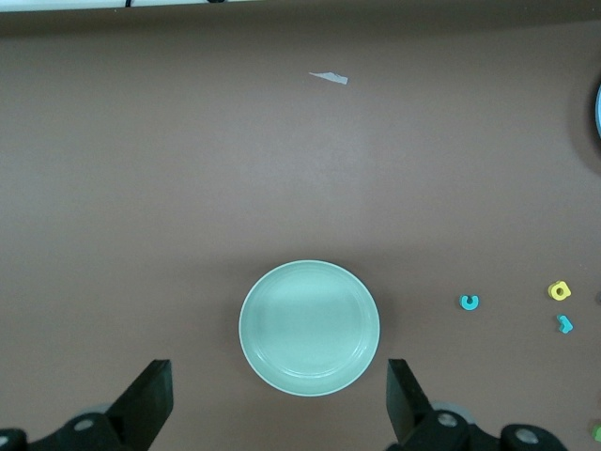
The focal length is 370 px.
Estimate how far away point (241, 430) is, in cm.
54.8
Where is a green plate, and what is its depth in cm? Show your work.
Position in the image: (310, 321)
Edge pixels: (238, 328), (378, 328)
Size in the image = 378 - 238 = 140 px
Actual size ≈ 19.6 cm
Depth = focal length · actual size / size in the image = 370 · 19.6 / 140 = 51.8 cm
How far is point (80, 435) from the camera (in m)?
0.098
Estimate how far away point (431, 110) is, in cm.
50.8
